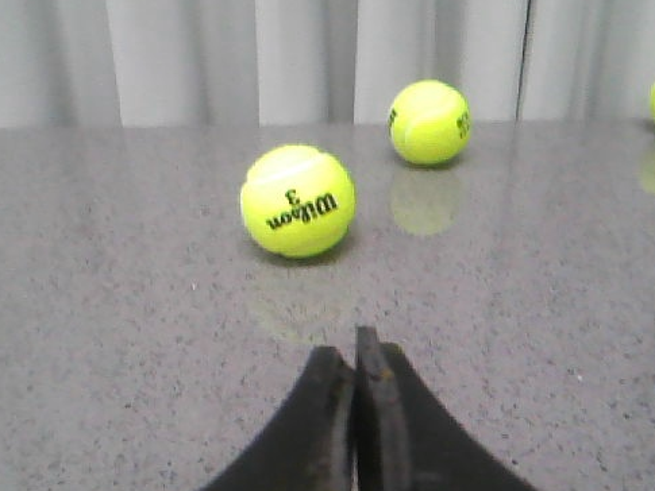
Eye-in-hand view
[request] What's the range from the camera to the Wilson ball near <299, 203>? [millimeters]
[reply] 374 mm.
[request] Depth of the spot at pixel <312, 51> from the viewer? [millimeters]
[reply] 630 mm.
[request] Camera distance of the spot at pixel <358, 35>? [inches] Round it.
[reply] 24 in.
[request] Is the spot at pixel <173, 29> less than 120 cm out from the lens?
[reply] Yes.
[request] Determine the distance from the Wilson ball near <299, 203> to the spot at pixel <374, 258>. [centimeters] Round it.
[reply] 7 cm.
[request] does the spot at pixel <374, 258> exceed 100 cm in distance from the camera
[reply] No.
